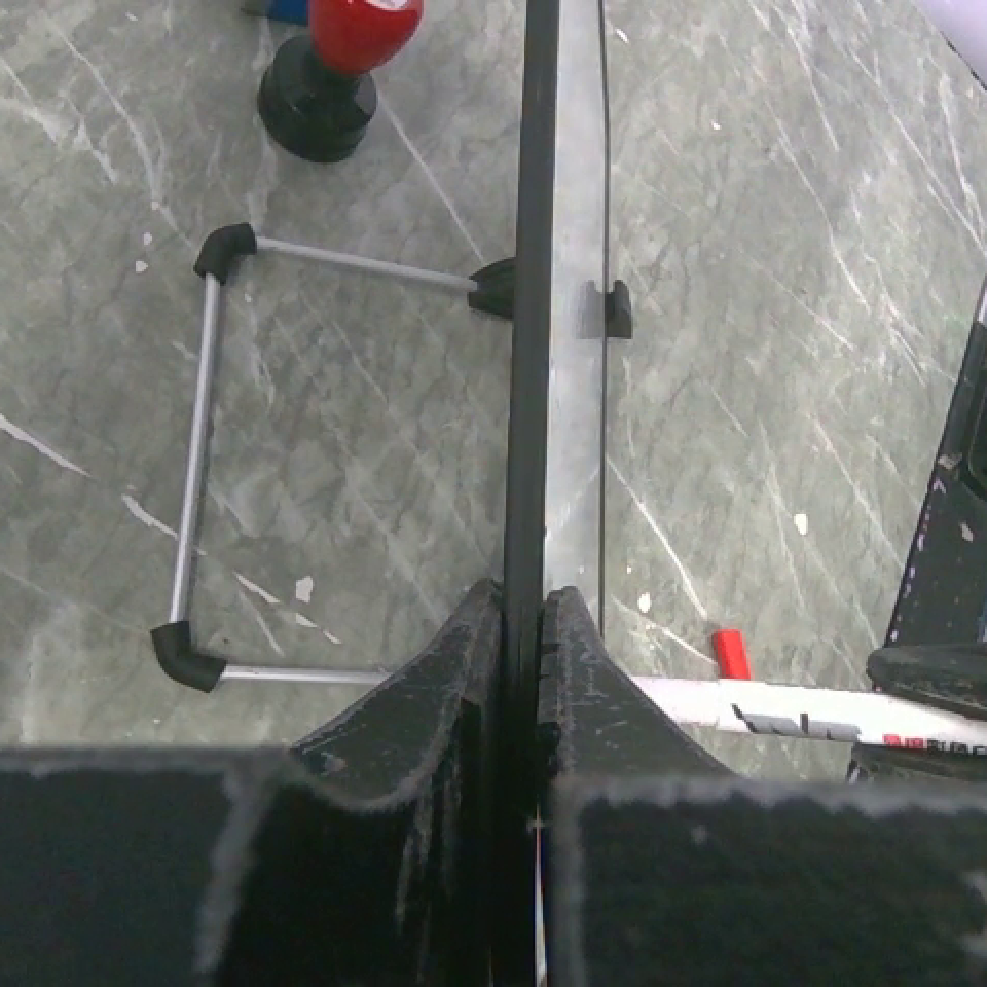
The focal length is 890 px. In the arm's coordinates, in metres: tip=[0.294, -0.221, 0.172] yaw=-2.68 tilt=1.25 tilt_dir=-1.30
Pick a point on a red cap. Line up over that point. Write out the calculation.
Red cap: at (348, 50)
Going straight down, the gripper lands at: (286, 684)
Offset right in the picture ≈ -0.017 m, ignoring height (the point only appears right of the landing spot because of the viewpoint)
Offset up in the picture ≈ 0.200 m
Picture right, in the arm's axes = (cos(yaw), sin(yaw)) = (cos(-2.68), sin(-2.68)) = (-0.895, -0.445)
Picture up, in the arm's axes = (-sin(yaw), cos(yaw)) = (0.445, -0.895)
Move = offset right × picture right + offset up × picture up = -0.017 × (-0.895, -0.445) + 0.200 × (0.445, -0.895) = (0.104, -0.171) m
New position = tip + move = (0.294, -0.221) + (0.104, -0.171) = (0.398, -0.392) m
Distance to move = √(0.104² + (-0.171)²) = 0.200 m
Lined up before moving (within 0.02 m)? 0.200 ≥ 0.02, so no
